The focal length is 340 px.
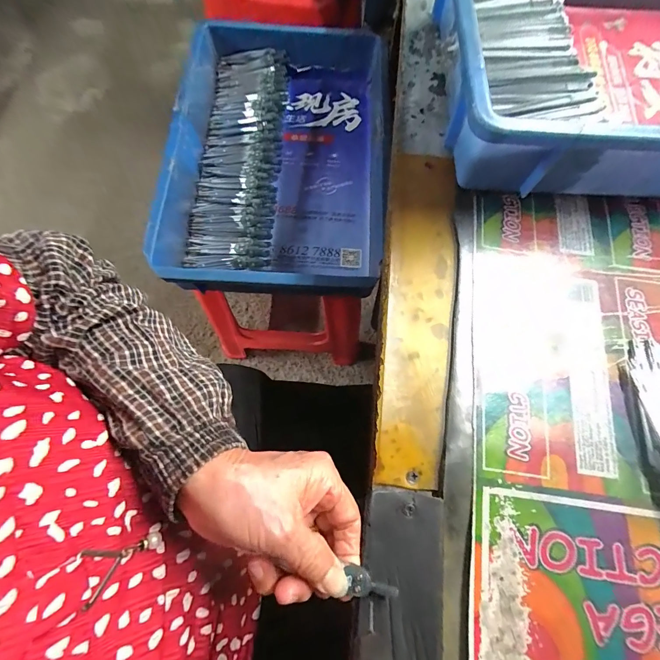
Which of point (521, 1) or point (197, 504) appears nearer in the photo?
point (197, 504)

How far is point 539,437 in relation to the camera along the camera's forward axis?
0.794 ft

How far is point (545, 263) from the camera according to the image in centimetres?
28.7

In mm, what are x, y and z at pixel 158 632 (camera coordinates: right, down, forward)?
(-100, 177, 197)

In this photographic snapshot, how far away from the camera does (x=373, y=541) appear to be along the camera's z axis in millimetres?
217

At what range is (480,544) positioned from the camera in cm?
21.9

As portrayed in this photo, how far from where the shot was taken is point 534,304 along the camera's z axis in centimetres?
27.5

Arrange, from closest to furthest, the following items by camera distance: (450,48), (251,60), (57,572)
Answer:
1. (57,572)
2. (450,48)
3. (251,60)

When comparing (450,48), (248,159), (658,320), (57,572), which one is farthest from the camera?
(248,159)

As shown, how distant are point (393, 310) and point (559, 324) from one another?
5.26 inches

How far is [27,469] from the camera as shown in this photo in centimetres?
16.4

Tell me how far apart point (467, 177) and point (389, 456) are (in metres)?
0.234

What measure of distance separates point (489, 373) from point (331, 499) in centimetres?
14.6

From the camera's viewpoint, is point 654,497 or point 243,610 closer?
point 654,497

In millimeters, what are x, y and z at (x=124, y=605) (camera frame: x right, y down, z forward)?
(-116, 156, 191)

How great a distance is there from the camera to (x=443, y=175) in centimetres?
30.5

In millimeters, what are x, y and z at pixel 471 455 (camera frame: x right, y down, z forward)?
(99, 88, 236)

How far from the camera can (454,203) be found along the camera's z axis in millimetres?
297

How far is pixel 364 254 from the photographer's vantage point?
0.471 meters

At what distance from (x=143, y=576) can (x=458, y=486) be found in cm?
20.7

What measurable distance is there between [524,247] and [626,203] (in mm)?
104

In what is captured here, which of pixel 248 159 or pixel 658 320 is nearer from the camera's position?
pixel 658 320

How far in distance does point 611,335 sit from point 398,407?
0.184 m
